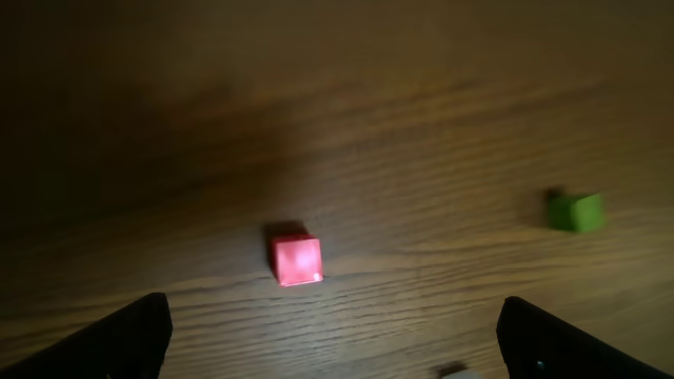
How far sideways must you move the gripper to be aligned with the pink cube near (295, 259)?
=> Left by 2.3 cm
By how much, and which way, is the green cube near (574, 211) off to the side of the gripper?
=> Right by 18.6 cm
Tool tip moves 7 cm along its heading. Still short of the green cube near (574, 211) afterwards?
=> Yes
What's the along-axis gap between the gripper tips and the pink cube near (295, 259)?
=> 9.0 cm
